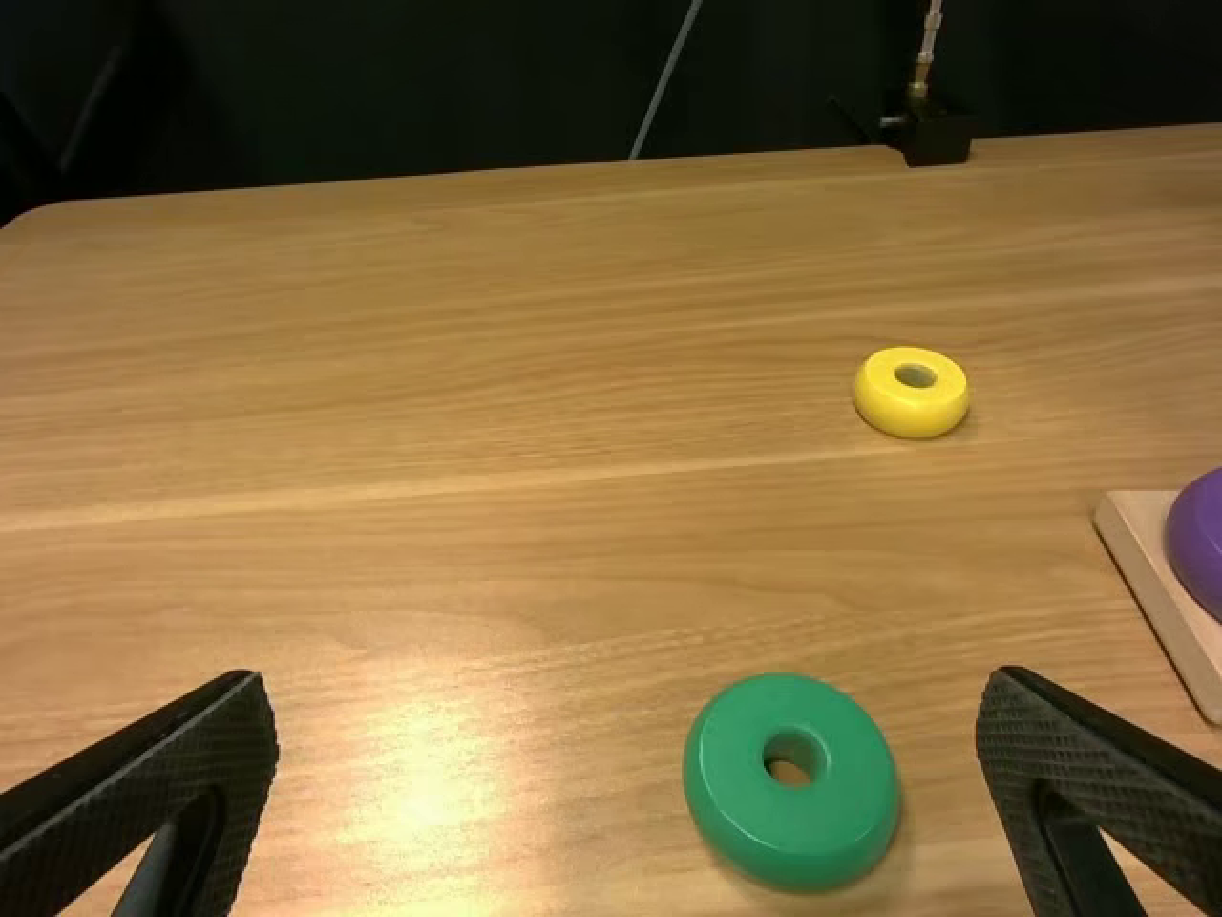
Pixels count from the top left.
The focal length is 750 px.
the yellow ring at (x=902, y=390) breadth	5 cm.
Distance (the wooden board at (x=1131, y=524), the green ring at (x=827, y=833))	16 cm.
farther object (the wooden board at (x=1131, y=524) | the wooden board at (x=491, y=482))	The wooden board at (x=491, y=482).
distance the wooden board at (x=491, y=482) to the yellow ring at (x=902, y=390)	18 cm.
